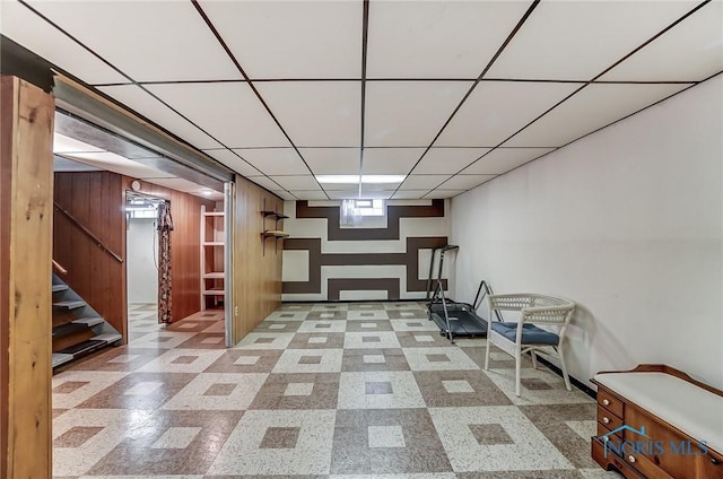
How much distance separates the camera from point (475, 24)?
1340 mm

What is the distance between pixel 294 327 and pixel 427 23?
4883mm

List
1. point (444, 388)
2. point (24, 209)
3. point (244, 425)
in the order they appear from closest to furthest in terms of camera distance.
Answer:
1. point (24, 209)
2. point (244, 425)
3. point (444, 388)

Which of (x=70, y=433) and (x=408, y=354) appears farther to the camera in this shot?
(x=408, y=354)

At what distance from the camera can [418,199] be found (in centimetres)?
719

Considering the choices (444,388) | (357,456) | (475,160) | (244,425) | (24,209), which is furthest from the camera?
(475,160)

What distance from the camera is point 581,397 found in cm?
278

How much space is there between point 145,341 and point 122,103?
3.83m

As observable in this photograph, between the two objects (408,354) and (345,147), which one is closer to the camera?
(345,147)

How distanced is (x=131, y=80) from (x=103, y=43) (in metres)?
0.37

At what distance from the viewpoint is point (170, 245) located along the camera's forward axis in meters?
5.41

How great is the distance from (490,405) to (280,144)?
3127 mm

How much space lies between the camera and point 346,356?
3.84m

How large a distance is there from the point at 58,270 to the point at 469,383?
18.5ft

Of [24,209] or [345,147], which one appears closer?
[24,209]

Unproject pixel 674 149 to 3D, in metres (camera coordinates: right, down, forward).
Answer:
(2.16, -0.62, 2.05)

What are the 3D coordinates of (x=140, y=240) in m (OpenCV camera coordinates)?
(-5.62, 0.01, 7.59)

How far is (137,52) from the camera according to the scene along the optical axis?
5.00ft

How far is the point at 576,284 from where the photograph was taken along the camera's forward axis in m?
3.00

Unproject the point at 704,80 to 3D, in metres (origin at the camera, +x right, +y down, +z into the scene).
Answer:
(2.14, -0.99, 1.86)

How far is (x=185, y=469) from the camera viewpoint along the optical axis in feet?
6.35

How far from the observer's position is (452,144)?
9.91 feet

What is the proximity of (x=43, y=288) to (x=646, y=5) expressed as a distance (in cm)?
314
